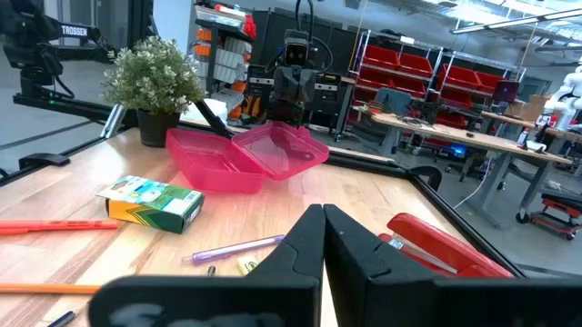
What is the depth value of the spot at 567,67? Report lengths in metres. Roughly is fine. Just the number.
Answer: 4.1
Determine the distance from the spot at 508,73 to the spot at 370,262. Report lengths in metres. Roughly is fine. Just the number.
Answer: 5.4
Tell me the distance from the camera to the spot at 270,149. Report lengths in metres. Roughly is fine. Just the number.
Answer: 0.7
